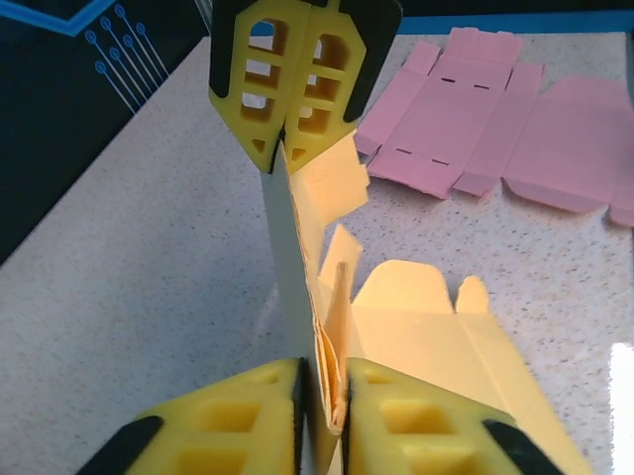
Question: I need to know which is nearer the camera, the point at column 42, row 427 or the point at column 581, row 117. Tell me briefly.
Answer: The closer one is the point at column 42, row 427.

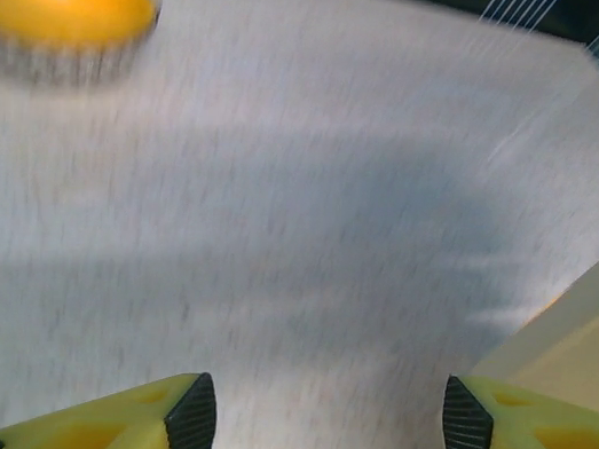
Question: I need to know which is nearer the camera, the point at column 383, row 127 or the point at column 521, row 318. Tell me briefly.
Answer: The closer one is the point at column 521, row 318.

